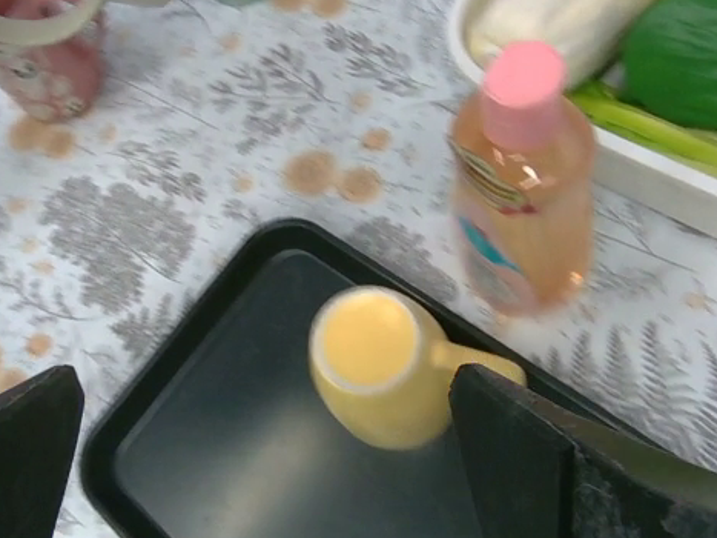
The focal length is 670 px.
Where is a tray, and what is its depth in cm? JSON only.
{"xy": [304, 532], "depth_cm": 41.2}
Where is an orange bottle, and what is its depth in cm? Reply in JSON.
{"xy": [522, 140], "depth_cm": 26.3}
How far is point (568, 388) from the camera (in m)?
0.375
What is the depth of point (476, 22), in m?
0.403
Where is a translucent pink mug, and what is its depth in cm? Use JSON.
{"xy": [48, 76], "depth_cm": 54.8}
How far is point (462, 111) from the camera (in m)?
0.291
